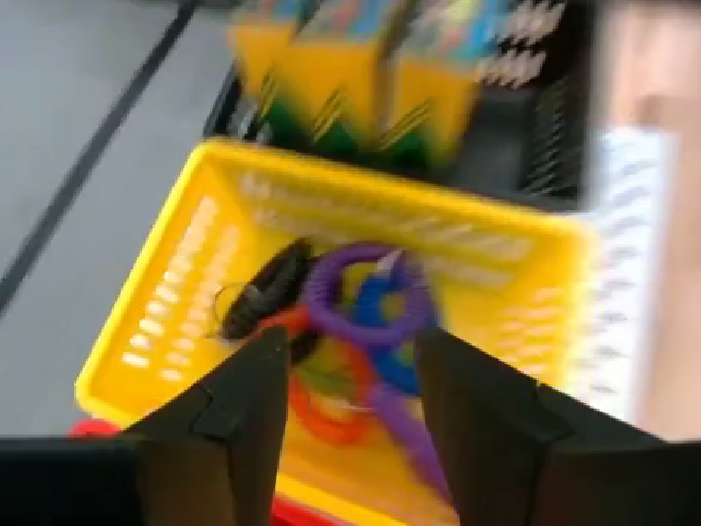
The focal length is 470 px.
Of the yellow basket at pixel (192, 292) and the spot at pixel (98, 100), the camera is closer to the yellow basket at pixel (192, 292).
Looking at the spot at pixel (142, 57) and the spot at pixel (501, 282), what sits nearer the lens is the spot at pixel (501, 282).
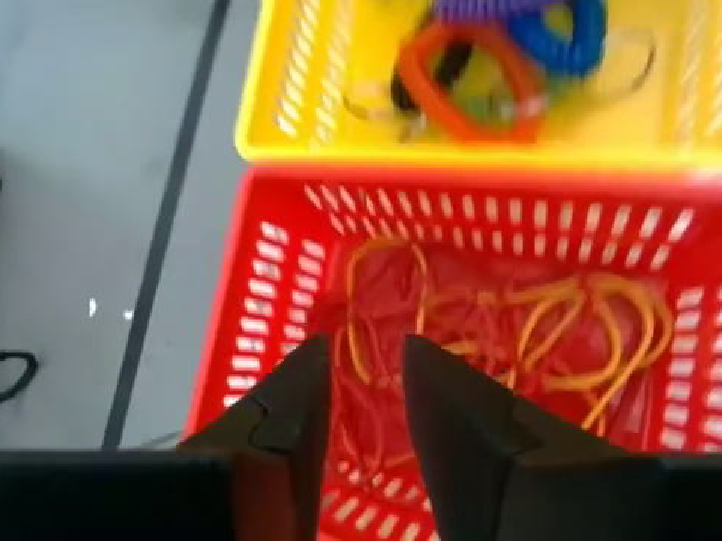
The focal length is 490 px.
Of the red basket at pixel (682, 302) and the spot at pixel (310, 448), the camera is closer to the spot at pixel (310, 448).
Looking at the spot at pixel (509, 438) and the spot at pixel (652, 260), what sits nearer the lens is the spot at pixel (509, 438).
